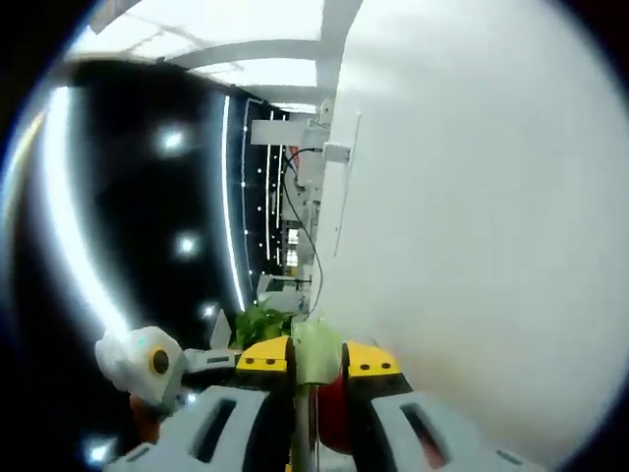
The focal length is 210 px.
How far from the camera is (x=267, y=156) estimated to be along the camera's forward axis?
5.43 metres

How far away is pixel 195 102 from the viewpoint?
2.45 m

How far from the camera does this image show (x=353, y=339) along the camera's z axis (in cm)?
25.7

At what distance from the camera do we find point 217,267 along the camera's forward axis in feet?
13.18

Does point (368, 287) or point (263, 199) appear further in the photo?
point (263, 199)

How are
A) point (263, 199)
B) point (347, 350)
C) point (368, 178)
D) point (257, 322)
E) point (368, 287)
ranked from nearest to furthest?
point (347, 350) < point (368, 287) < point (368, 178) < point (257, 322) < point (263, 199)

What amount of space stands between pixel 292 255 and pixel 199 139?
3797 mm

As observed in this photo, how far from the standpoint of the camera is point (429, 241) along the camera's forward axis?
112mm

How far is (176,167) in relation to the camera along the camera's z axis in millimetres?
2519

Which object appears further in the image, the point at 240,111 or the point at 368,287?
the point at 240,111

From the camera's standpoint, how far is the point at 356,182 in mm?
313

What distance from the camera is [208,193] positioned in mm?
3471

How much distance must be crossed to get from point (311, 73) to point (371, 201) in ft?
10.95

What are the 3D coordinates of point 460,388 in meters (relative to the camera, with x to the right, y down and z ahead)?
(0.061, 0.067, 0.062)

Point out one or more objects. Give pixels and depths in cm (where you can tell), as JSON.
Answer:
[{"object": "red tomato", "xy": [334, 418]}, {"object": "green lid", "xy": [316, 334], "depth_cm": 12.1}]

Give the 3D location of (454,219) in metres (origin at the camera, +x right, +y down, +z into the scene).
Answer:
(0.065, -0.011, 0.090)

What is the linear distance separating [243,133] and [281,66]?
2.55m

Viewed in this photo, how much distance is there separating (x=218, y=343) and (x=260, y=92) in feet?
19.08
